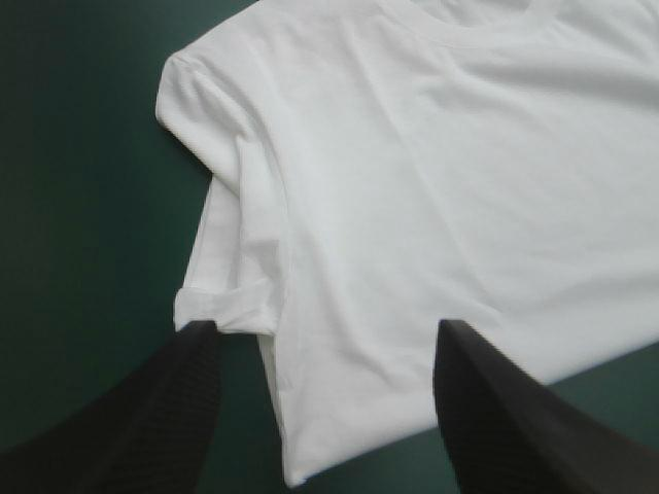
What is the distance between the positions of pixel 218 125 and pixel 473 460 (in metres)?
0.30

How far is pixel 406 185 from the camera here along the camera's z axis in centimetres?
34.6

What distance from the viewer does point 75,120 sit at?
38.1cm

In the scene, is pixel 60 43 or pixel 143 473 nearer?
pixel 143 473

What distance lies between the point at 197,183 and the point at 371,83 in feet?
0.47

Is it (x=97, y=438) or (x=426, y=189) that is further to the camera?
(x=426, y=189)

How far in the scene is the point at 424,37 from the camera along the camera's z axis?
376 millimetres

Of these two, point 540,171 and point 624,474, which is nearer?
point 624,474

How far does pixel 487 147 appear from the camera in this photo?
0.36m

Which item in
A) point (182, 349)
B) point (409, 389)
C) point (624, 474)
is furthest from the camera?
point (409, 389)

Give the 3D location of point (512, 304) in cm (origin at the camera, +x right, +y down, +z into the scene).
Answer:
(11.7, 5.2, 32.0)

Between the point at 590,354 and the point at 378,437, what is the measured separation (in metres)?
0.14

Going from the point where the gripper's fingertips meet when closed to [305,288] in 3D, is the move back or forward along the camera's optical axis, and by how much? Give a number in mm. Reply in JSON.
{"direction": "forward", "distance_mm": 198}

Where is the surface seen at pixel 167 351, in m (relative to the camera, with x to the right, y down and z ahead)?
(-0.030, 0.025, 0.099)

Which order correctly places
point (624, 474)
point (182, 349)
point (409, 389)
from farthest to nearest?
point (409, 389), point (182, 349), point (624, 474)

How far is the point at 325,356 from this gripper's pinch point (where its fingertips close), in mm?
199

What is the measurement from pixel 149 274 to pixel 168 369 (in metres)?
0.27

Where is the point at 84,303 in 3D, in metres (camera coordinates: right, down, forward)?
(-0.157, 0.053, 0.336)

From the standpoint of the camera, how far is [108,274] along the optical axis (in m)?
0.34

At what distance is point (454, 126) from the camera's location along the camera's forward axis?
1.196 ft

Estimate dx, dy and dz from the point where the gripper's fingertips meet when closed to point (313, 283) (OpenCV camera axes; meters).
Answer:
(-0.009, 0.007, 0.199)

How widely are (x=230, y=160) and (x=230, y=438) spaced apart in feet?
0.58

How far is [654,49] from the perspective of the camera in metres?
0.37

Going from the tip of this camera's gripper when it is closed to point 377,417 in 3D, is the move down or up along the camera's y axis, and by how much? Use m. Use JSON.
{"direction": "down", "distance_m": 0.084}

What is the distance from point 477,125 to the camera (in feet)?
1.20

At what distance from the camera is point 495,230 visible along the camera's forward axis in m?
0.34

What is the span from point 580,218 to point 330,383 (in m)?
0.20
